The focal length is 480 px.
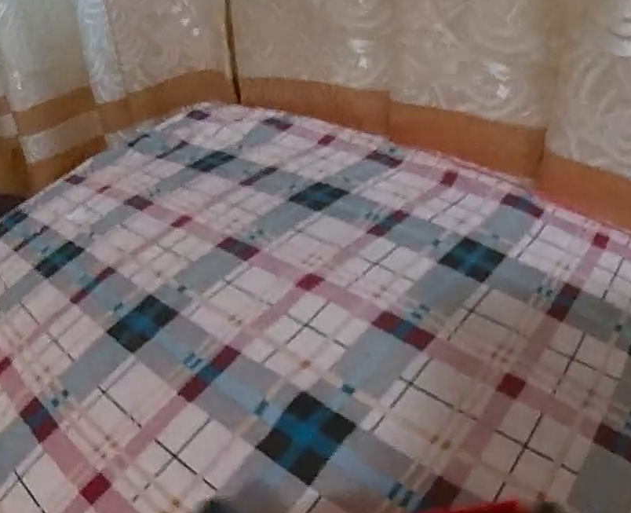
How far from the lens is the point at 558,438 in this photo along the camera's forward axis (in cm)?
12.3

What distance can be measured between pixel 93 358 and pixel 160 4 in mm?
288

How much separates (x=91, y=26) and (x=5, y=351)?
30.1cm

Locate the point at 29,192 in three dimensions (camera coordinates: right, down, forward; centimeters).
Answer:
(-43.8, -12.6, 64.6)

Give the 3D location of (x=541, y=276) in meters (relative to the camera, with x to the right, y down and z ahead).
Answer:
(0.092, 0.005, 0.183)

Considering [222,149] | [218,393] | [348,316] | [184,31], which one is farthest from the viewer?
[184,31]

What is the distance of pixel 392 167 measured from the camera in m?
0.259

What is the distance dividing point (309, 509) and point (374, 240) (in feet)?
0.396

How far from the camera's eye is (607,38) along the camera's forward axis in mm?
177

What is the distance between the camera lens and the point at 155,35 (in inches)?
13.64

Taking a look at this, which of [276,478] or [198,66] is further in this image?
[198,66]

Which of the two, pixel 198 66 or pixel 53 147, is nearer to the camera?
pixel 198 66

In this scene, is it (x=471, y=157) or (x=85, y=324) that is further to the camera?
(x=471, y=157)

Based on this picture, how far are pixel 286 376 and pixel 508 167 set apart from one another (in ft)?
0.566

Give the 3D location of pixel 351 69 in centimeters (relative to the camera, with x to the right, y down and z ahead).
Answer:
(1.9, -11.8, 28.5)

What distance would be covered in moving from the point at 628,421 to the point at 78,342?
0.662 ft

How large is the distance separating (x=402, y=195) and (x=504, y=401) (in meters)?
0.126

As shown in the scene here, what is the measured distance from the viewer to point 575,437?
123 millimetres

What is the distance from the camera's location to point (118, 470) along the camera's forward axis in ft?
0.415

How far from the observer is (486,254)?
19.5 centimetres

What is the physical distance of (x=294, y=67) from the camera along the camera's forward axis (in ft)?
1.023

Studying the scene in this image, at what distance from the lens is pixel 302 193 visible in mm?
242

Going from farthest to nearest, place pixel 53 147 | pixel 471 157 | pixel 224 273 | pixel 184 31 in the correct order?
pixel 53 147, pixel 184 31, pixel 471 157, pixel 224 273
